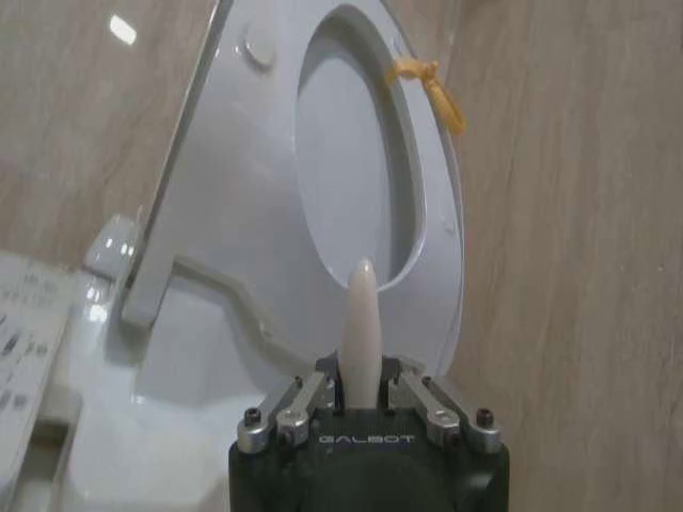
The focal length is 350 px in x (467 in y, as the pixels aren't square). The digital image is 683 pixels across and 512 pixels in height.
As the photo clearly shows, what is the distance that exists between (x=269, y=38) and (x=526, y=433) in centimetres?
59.1

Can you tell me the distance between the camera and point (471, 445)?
0.379ft

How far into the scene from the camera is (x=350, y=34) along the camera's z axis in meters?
0.502

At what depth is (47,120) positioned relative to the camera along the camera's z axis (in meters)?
0.511

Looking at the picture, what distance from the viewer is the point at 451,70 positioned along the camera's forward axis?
1.023 metres

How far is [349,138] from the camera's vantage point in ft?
1.599

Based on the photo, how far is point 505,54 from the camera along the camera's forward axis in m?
0.877

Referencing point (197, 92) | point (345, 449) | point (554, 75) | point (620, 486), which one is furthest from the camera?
point (554, 75)

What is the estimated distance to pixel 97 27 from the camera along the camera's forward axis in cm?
55.4

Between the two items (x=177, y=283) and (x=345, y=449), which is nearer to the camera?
(x=345, y=449)

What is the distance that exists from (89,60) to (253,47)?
0.397 meters

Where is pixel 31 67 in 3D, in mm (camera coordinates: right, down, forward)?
(-451, -206, 502)

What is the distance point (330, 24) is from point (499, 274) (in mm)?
487

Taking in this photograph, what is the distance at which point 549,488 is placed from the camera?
0.535 metres

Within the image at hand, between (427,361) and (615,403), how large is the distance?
11.56 inches

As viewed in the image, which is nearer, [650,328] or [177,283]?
[177,283]

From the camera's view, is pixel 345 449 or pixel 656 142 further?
pixel 656 142

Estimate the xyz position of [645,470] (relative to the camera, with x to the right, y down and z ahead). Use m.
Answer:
(0.400, 0.212, 0.459)

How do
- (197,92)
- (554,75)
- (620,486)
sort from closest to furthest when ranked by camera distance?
(197,92) → (620,486) → (554,75)

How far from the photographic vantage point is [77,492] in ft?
0.726

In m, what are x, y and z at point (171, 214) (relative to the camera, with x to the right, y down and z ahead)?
(-0.141, -0.027, 0.283)

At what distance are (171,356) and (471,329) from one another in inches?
23.16

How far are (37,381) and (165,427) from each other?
0.128m
